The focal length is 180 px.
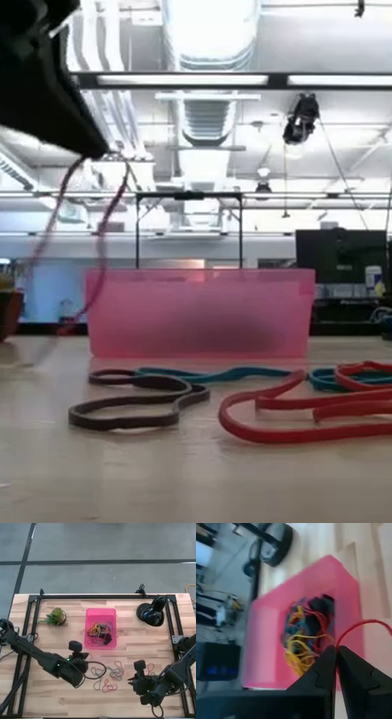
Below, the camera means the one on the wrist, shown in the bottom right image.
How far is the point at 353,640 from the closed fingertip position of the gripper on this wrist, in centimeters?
14.4

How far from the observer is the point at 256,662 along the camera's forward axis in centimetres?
39.5

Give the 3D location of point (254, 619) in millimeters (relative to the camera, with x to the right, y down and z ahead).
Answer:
(-87, -3, 417)

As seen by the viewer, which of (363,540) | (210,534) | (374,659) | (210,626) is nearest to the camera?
(374,659)

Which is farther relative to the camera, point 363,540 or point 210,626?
point 210,626

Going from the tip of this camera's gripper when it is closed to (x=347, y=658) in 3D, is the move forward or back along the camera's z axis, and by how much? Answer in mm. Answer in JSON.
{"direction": "back", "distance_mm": 24}

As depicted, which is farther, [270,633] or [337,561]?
[270,633]

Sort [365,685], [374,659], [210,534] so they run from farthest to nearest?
[210,534] → [374,659] → [365,685]

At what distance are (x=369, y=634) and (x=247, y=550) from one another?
3.693 m

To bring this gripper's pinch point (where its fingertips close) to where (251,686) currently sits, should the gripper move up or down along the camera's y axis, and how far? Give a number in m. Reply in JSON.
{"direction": "down", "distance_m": 0.105}

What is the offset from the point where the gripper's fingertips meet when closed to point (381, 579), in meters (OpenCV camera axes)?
(0.100, -0.080, 0.135)

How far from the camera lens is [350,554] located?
301 mm

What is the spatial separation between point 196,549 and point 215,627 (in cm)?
283.3

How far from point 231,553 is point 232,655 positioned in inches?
106.78

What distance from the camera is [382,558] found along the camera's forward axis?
24.7cm

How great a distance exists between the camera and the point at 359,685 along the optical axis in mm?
62

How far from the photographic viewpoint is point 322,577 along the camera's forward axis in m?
0.293

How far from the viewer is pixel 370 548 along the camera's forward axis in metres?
0.269

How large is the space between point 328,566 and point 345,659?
0.209 m

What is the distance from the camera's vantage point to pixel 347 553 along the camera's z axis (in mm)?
308

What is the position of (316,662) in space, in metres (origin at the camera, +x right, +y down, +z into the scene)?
(0.011, 0.019, 0.081)

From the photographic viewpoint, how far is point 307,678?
0.213ft

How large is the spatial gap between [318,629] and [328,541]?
0.194m

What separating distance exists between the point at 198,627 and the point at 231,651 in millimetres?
1957

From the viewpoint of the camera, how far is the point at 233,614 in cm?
331.7

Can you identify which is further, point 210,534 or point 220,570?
point 210,534

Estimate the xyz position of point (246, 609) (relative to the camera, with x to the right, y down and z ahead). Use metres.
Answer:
(-0.740, -0.185, 2.948)
